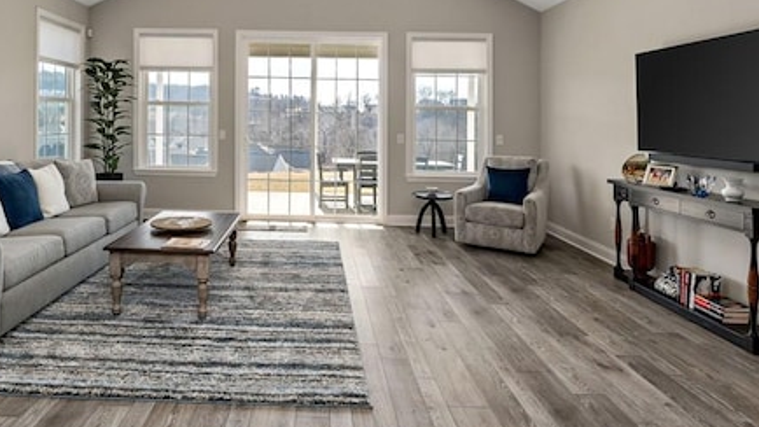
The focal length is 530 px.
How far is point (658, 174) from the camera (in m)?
4.148
